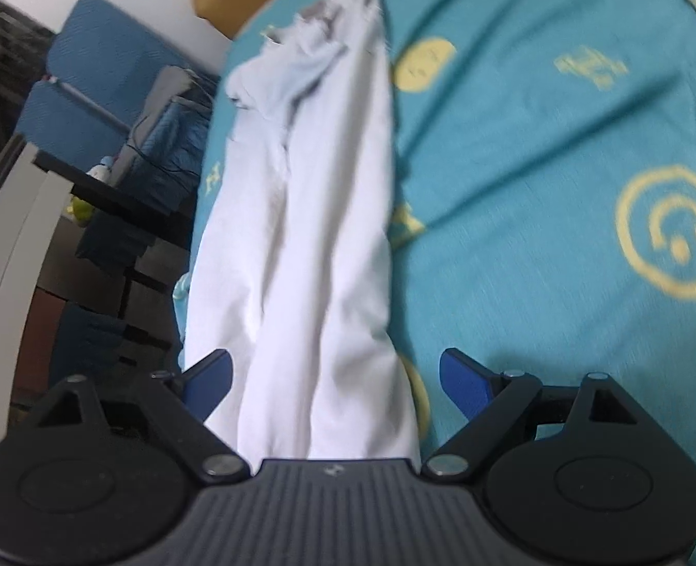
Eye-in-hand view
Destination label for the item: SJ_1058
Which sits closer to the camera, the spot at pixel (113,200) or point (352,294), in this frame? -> Looking at the spot at pixel (113,200) and point (352,294), what sits nearer the lens is point (352,294).
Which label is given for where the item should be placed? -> The item should be placed at the location labelled SJ_1058.
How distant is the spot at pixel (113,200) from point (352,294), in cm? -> The spot at pixel (113,200) lies at a distance from point (352,294) of about 81.4 centimeters.
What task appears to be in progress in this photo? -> Apparently folding or arranging fabric
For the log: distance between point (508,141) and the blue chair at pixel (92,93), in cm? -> The segment joining point (508,141) and the blue chair at pixel (92,93) has a length of 149.3 centimeters.
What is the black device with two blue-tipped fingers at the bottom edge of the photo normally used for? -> It is normally used for grasping and moving objects.
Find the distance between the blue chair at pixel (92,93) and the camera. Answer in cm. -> In camera coordinates, the blue chair at pixel (92,93) has a depth of 107.5 centimeters.
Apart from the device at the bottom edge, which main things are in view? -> White cloth, teal patterned sheet, blue chairs
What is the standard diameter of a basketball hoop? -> A standard basketball hoop has an inner diameter of about 45 centimetres, or 18 inches.
